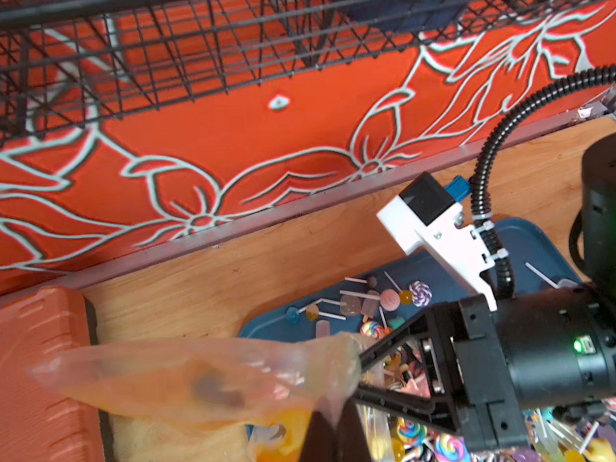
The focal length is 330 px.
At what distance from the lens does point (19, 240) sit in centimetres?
34.7

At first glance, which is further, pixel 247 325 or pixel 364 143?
pixel 364 143

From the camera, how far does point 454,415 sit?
0.610 ft

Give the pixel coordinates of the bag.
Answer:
(185,383)

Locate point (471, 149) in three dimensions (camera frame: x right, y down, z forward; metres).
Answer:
(0.253, -0.116, 0.490)

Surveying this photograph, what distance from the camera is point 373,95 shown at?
36.4cm

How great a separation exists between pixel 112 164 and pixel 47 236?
110 mm

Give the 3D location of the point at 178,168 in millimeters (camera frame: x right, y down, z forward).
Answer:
(-130, -61, 349)

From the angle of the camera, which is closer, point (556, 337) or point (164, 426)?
point (556, 337)

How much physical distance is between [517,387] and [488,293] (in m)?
0.057

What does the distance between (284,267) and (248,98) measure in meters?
0.175

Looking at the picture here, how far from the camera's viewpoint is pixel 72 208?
34.0cm

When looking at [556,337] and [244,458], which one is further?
[244,458]

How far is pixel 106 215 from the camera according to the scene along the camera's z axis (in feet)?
1.188

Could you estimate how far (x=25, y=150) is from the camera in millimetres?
283

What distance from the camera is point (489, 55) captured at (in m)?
0.375

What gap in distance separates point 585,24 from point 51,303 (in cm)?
65.6

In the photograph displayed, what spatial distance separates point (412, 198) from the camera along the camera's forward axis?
0.751 feet
